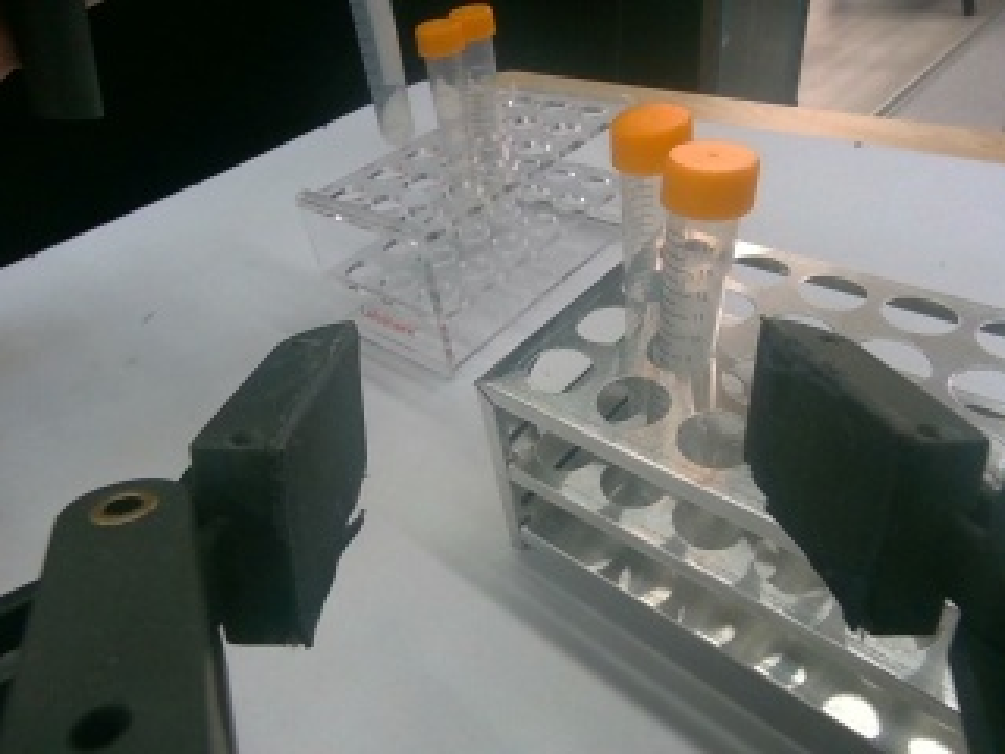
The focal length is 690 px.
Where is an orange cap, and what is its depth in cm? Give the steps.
Location: (711, 177)
Endpoints: (664, 180), (755, 180)
Span in pixels = 755 - 664 = 91 px
Real span ≈ 1.9 cm
Depth = focal length * real span / span in pixels = 690 * 1.9 / 91 = 14.4 cm
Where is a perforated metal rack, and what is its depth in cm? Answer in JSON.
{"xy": [723, 567], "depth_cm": 16.9}
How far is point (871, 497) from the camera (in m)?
0.07
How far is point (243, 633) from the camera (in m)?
0.08
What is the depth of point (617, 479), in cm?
19.1
